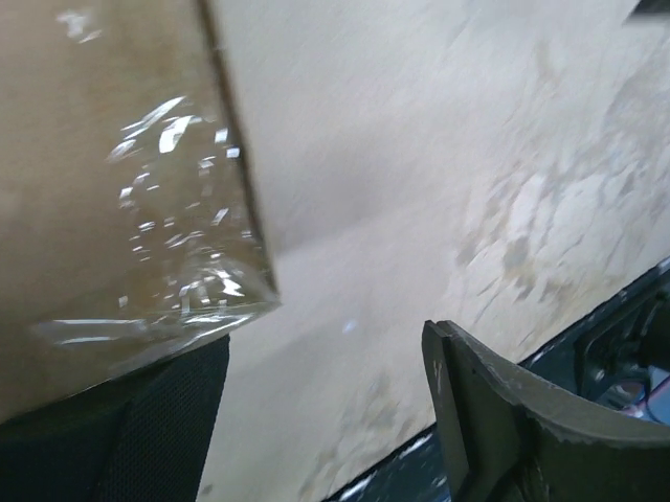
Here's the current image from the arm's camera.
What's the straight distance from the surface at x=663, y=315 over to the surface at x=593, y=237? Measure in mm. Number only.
116
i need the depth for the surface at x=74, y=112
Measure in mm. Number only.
134
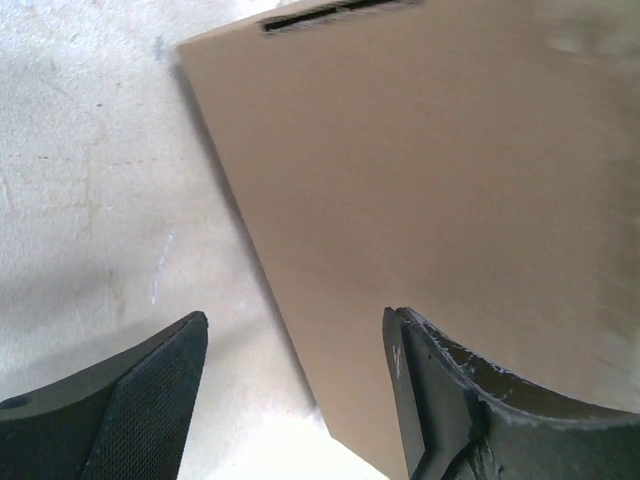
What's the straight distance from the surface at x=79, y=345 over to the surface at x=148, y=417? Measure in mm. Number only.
107
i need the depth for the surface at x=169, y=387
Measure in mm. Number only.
102
